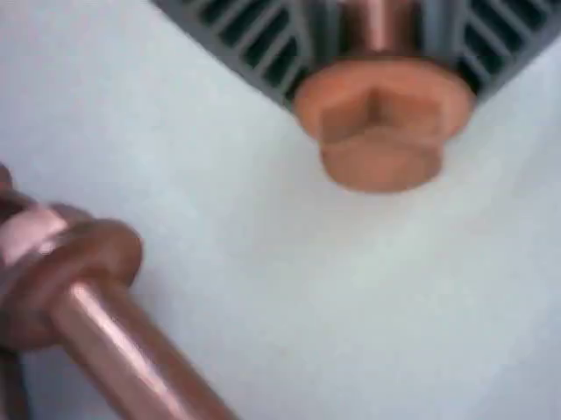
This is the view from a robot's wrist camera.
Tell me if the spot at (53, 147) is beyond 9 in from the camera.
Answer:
no
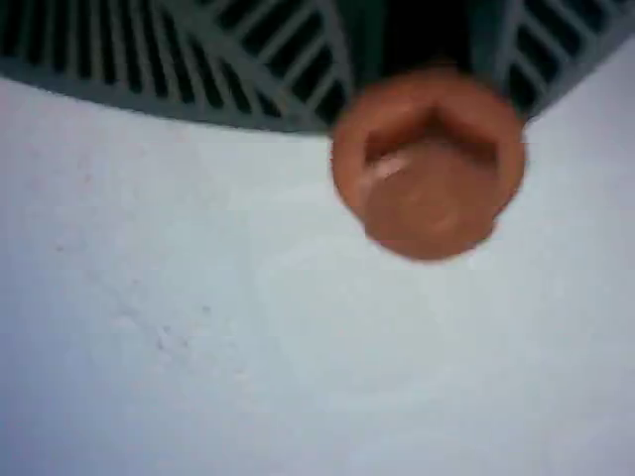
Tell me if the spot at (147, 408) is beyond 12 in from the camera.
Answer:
no
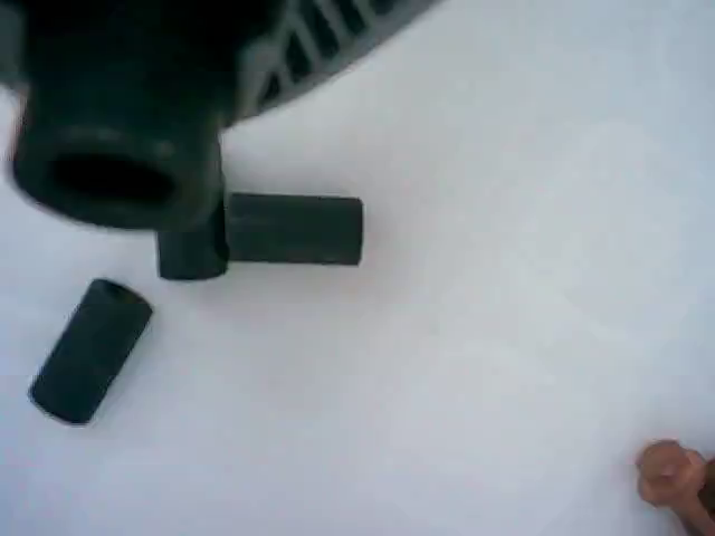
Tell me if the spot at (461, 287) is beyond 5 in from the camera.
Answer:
yes
